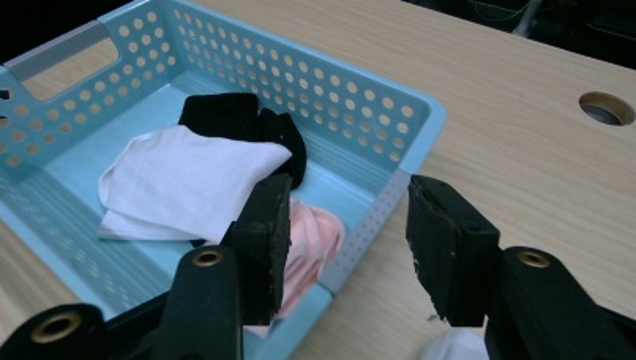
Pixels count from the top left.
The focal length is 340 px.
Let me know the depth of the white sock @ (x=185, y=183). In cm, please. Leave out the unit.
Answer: 24.6
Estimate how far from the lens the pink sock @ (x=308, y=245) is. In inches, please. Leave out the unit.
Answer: 9.2
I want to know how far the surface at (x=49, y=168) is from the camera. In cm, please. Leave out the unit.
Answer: 30.1
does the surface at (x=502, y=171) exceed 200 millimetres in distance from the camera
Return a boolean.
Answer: True
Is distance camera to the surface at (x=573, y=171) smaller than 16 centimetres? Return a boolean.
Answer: False
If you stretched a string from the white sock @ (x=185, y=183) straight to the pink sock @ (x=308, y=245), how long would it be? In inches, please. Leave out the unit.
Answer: 3.9
